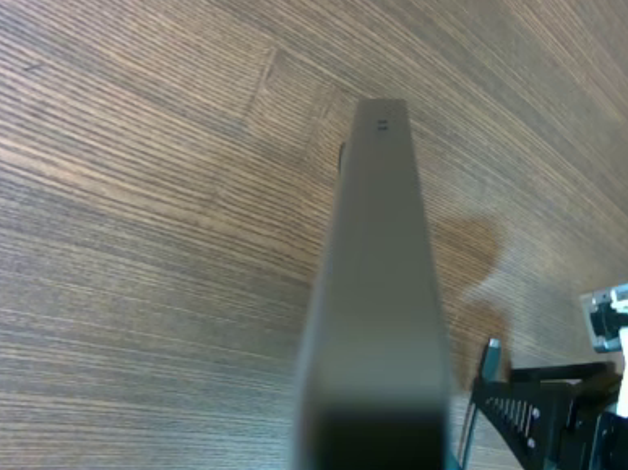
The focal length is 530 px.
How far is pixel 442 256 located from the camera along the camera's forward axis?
340mm

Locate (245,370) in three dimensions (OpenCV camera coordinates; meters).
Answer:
(-0.035, 0.072, 0.284)

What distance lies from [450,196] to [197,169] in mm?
163

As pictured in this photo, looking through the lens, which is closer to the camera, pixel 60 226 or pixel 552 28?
pixel 60 226

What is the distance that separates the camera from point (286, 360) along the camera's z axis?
0.30 meters

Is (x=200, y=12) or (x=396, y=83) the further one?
(x=396, y=83)

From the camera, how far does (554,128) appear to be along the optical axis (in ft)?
1.23

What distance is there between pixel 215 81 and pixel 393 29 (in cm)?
10.8

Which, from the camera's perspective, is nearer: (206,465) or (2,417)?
(2,417)

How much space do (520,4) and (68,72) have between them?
0.27 metres

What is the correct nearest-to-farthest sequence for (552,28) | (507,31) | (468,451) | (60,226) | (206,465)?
(60,226) → (206,465) → (507,31) → (552,28) → (468,451)

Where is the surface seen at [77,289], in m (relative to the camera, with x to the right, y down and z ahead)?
(-0.100, 0.024, 0.238)

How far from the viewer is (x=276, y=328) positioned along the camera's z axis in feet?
0.95

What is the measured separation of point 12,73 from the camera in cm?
21.5

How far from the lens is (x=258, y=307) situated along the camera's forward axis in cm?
28.1

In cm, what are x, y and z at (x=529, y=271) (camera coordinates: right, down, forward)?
(16.7, 2.8, 38.9)

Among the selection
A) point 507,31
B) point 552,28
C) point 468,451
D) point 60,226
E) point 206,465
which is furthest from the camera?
point 468,451

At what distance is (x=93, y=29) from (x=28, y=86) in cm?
3.4

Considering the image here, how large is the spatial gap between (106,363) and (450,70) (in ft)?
0.81

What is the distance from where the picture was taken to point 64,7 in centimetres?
21.9

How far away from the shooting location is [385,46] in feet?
0.96

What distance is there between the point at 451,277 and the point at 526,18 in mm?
182

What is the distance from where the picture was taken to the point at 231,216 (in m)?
0.27
